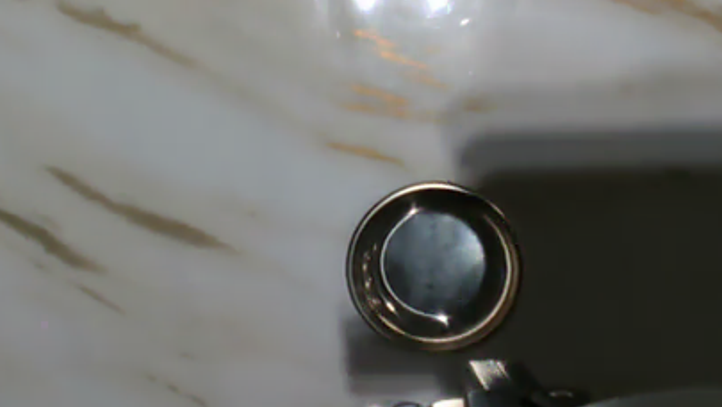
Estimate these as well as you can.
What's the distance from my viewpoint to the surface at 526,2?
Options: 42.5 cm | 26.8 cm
26.8 cm
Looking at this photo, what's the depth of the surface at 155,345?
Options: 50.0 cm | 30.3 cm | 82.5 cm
30.3 cm
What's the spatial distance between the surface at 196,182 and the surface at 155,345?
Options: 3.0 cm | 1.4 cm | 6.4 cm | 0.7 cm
6.4 cm
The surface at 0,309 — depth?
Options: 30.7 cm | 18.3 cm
30.7 cm
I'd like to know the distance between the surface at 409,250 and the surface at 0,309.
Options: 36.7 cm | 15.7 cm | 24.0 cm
15.7 cm
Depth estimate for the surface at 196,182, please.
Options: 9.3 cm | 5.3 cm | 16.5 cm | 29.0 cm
29.0 cm
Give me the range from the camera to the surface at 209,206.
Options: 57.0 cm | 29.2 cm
29.2 cm
